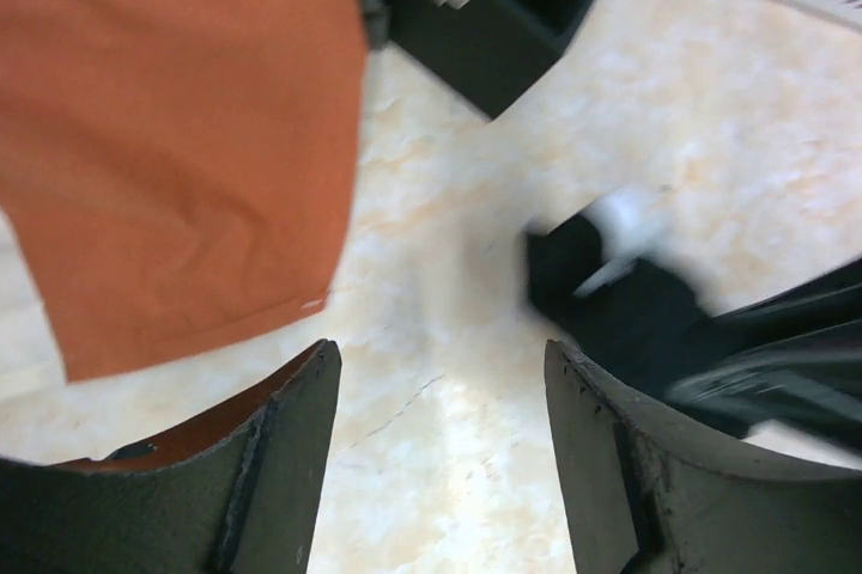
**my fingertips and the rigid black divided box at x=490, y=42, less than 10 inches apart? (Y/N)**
Y

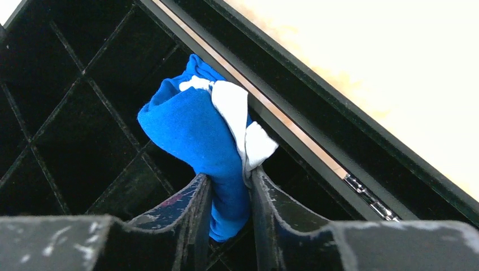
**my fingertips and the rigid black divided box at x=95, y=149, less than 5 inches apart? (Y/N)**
N

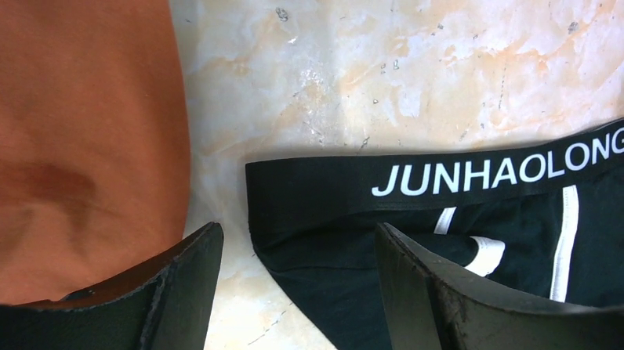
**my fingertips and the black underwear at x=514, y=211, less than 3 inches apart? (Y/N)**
N

